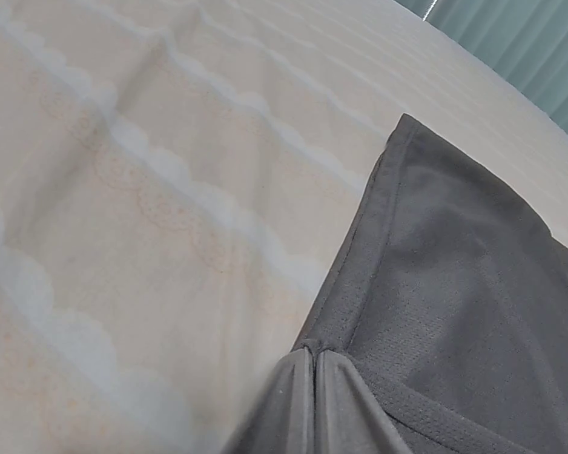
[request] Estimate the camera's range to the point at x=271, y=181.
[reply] 15.9 centimetres
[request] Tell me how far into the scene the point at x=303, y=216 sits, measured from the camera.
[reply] 15.3 centimetres
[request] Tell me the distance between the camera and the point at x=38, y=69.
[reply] 13.8 centimetres
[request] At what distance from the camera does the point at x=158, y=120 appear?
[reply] 15.4 centimetres
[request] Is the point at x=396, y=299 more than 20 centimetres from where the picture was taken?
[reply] No
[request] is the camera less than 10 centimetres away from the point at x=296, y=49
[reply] No
